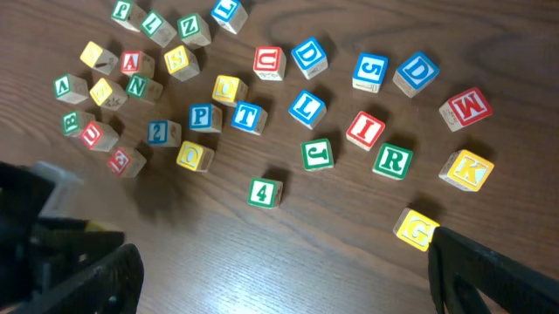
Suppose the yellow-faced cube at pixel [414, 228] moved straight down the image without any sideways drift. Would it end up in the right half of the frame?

Yes.

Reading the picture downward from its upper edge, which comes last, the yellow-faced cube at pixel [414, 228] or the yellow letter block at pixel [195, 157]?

The yellow-faced cube.

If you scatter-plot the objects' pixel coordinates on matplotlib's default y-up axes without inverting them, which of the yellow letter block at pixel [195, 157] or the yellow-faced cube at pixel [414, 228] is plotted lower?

The yellow letter block.

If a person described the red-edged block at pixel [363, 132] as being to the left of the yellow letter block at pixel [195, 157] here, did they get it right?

No.

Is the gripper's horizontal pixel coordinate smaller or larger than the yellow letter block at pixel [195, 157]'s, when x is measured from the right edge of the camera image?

Smaller.

